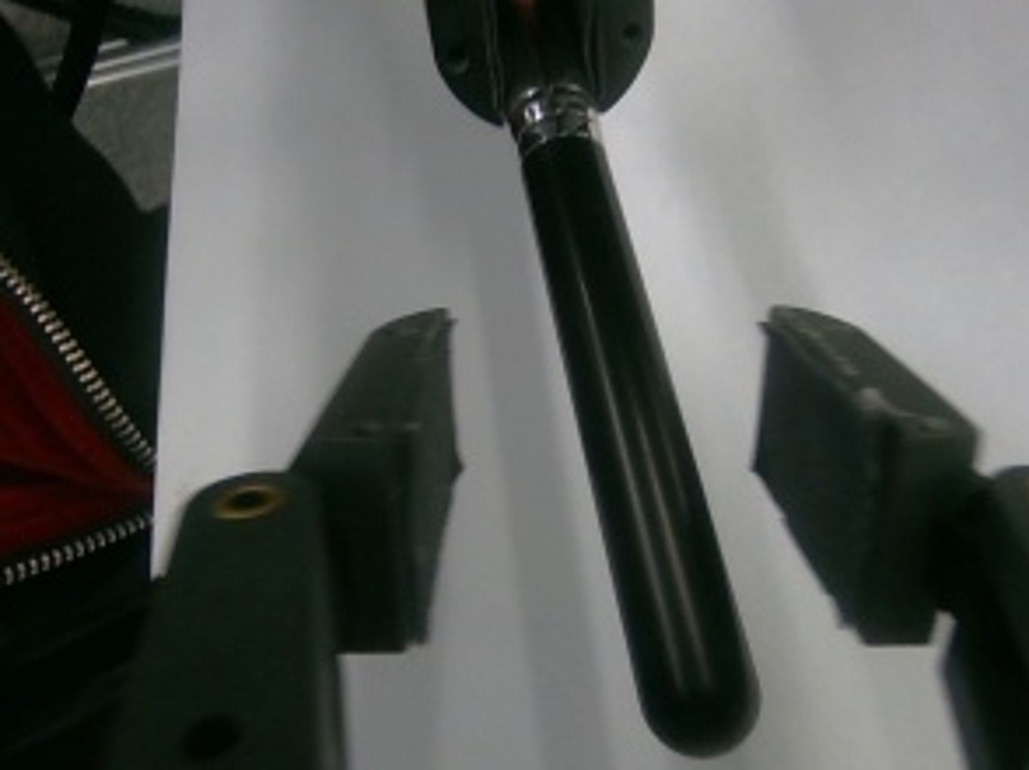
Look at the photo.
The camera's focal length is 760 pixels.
[request] Which is it in the photo: is the zipper at (54, 558) to the left or to the right of the black handle at (684, 628)?
[reply] left
[request] In camera depth, does carrying the zipper at (54, 558) to the black handle at (684, 628) take it farther from the lens or closer to the lens?
[reply] closer
